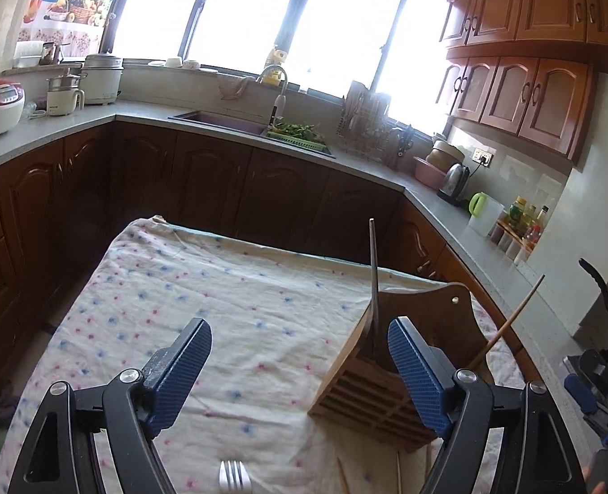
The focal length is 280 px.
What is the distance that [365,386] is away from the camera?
8.63 inches

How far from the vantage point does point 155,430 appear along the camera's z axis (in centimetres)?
5.8

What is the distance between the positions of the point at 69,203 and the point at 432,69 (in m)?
2.31

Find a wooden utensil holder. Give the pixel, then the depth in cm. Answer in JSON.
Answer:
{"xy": [382, 383], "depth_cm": 21.1}

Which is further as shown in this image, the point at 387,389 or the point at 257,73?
the point at 257,73

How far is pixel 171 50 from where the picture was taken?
4.586 ft

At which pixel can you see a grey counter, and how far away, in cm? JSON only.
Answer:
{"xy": [99, 119], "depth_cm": 85.6}

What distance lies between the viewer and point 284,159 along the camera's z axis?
1150 mm

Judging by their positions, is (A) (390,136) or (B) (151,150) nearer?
(B) (151,150)

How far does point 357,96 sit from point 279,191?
73.9cm

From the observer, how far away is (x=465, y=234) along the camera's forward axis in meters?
0.90

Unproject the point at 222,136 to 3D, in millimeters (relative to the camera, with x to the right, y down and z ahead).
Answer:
(-345, -469, 1076)

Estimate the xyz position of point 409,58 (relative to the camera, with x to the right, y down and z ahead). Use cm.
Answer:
(75.4, -132.1, 151.4)

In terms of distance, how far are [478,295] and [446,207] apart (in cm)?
66.4

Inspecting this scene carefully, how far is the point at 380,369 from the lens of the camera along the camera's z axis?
0.21m

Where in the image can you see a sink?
(230,122)

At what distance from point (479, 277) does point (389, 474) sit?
617 mm

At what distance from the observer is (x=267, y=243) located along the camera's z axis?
53.82 inches

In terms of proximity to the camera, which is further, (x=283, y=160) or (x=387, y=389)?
(x=283, y=160)

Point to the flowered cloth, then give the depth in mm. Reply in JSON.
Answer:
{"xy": [230, 294], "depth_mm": 386}

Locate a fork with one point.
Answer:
[234,491]

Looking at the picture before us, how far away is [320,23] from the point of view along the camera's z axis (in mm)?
1394
